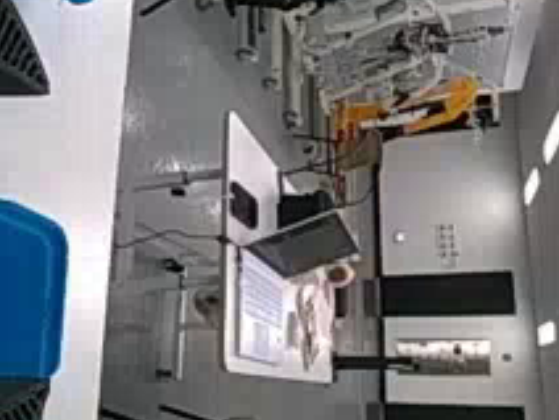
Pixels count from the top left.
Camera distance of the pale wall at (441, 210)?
About 811.4 centimeters

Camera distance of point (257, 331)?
About 134.8 centimeters

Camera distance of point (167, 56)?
About 266.5 centimeters

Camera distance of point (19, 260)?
About 45.6 centimeters

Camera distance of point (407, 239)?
About 820.4 centimeters

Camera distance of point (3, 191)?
About 50.7 centimeters

